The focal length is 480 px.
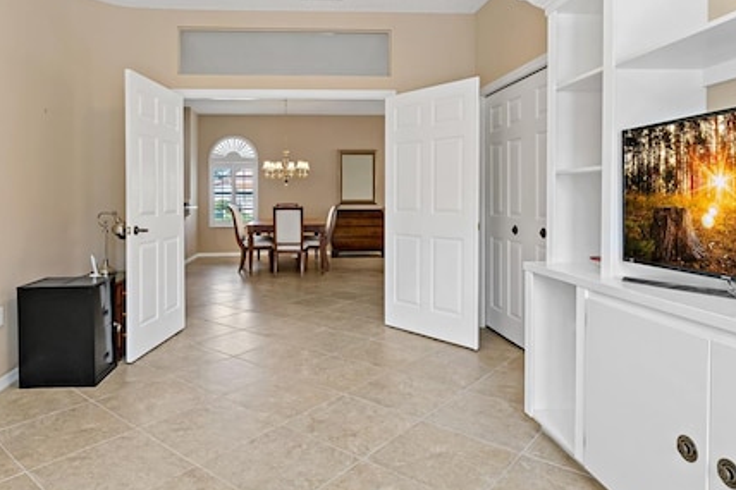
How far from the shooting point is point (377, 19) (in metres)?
3.98

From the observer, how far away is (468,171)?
3564mm

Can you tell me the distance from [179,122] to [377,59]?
5.80 feet

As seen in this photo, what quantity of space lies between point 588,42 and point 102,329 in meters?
3.10

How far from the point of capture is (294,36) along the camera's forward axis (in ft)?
12.9

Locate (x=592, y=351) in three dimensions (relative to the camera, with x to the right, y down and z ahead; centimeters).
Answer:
(83, 39, 194)

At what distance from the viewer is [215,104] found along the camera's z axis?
24.6 feet

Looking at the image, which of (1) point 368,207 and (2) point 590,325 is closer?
(2) point 590,325

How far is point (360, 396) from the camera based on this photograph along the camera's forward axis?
276 centimetres

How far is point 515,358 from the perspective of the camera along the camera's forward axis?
11.5 feet

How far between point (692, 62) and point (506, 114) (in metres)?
1.89

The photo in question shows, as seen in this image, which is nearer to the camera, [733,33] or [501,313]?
[733,33]

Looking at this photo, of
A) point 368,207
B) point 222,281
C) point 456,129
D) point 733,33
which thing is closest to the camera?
point 733,33

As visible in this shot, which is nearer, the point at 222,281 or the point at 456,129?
the point at 456,129

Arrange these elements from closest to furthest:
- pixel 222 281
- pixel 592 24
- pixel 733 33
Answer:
pixel 733 33 → pixel 592 24 → pixel 222 281

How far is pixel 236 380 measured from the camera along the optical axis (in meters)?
2.90

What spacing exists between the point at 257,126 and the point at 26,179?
6164 millimetres

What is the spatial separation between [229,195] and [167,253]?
5337mm

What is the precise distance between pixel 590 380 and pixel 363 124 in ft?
25.6

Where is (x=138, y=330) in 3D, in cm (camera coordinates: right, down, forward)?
(-158, 58, 316)

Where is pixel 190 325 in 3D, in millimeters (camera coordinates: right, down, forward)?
(-1561, 696, 4072)

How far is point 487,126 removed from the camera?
4.06 meters

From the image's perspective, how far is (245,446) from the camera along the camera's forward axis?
7.08 feet
